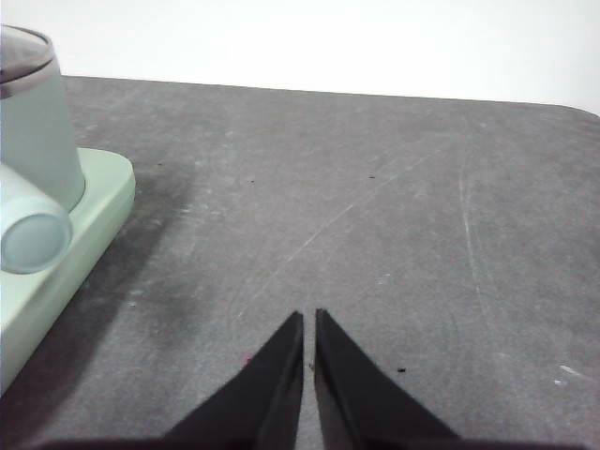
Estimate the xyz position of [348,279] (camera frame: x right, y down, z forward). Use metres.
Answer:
(0.030, 0.042, 0.314)

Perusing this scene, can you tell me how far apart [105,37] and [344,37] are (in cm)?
36.8

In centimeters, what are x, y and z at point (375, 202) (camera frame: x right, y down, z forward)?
(6.5, -2.0, 40.6)

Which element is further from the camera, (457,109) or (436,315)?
(457,109)

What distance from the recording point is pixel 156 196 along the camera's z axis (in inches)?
15.47

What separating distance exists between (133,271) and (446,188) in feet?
1.007

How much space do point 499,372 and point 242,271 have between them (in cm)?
18.2

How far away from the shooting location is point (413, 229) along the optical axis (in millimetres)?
372

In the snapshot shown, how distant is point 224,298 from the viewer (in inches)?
11.43

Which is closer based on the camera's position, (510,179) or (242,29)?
(510,179)

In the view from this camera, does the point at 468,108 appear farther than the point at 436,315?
Yes

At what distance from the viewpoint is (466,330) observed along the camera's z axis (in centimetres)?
27.9

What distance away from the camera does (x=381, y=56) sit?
0.649 m

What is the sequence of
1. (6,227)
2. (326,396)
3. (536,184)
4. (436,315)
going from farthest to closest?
(536,184)
(436,315)
(6,227)
(326,396)

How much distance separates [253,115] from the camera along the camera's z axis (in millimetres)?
578

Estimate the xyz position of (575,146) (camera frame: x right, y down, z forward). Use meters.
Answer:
(0.347, -0.100, 0.551)

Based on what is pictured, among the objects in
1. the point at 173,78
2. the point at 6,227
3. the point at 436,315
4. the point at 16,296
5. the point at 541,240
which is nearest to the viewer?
the point at 6,227

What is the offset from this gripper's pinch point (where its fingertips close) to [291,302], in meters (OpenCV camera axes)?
(-0.012, 0.025, 0.168)

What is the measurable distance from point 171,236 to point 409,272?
19.2 centimetres

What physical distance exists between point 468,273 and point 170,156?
0.326 m

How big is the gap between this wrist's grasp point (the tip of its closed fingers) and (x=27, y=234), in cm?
11.1

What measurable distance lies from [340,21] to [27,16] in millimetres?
479

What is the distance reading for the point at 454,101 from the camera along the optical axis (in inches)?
26.74

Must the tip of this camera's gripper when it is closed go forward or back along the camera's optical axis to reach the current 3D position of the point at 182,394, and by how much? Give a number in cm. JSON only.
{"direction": "forward", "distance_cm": 10.6}

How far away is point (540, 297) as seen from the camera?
0.309 meters

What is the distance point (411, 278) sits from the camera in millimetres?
318

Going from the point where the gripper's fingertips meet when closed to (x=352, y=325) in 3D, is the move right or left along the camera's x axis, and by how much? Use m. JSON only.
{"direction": "right", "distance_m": 0.029}
